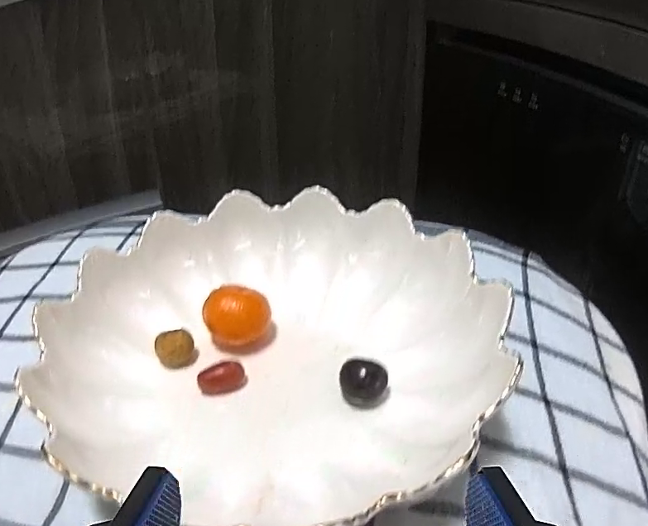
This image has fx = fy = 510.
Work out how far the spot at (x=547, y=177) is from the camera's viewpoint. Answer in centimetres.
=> Maybe 56.0 centimetres.
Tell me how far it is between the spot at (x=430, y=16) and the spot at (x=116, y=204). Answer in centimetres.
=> I get 52.5 centimetres.
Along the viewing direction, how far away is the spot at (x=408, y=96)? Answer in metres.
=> The depth is 0.772 metres.
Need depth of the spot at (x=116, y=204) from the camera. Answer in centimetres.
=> The depth is 68.3 centimetres.
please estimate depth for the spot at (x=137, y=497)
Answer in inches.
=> I'd estimate 3.8 inches.
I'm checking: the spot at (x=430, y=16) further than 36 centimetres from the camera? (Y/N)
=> Y
